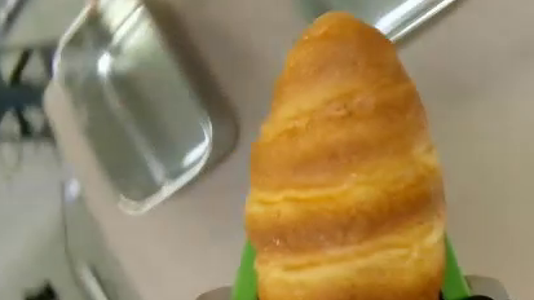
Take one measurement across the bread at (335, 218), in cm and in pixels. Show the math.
Actual size ≈ 5.0 cm
Edge pixels: (246, 218), (444, 218)
Apparent size = 444 − 246 = 198 px
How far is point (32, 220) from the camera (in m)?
1.909
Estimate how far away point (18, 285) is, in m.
2.050
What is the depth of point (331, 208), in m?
0.108
